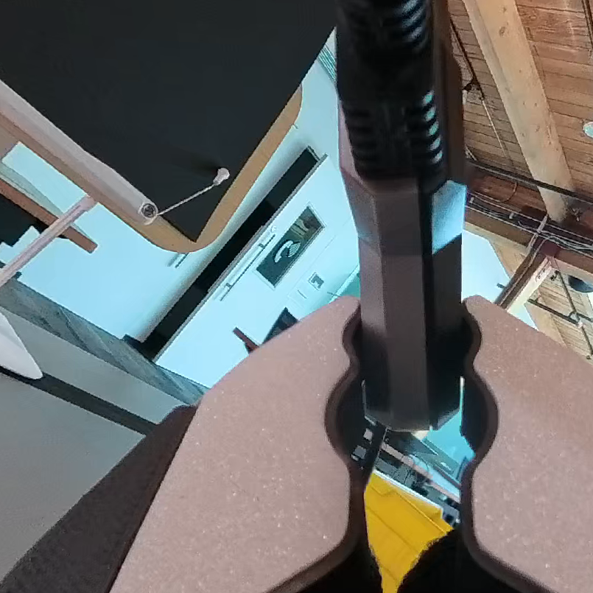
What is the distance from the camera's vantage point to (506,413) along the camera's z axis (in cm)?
8.5

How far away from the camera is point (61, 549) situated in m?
0.076

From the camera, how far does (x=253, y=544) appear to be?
0.072 metres

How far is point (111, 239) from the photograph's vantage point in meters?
5.053

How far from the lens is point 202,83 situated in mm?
569

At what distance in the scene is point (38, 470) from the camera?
37.4cm

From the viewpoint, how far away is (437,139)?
87mm
